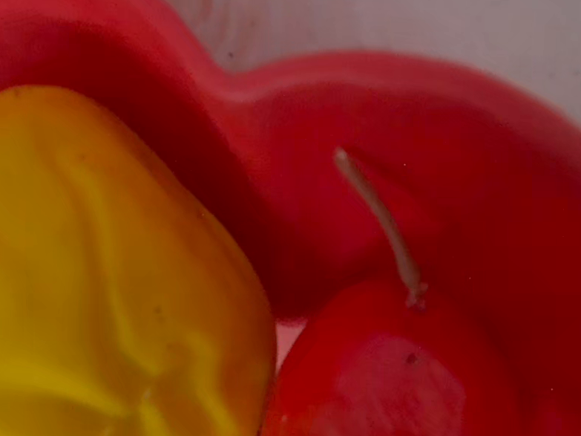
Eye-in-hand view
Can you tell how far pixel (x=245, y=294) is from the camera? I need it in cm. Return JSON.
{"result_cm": 8.9}
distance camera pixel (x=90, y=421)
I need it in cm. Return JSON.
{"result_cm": 7.1}
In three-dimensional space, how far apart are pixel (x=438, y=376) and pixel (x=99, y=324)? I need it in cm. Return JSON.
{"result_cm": 4.9}
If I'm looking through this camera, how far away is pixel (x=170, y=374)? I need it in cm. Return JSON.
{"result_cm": 7.8}
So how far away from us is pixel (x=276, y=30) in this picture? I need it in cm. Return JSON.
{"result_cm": 11.4}
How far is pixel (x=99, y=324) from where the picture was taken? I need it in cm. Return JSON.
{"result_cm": 7.2}
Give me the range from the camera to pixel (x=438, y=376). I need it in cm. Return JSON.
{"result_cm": 7.1}
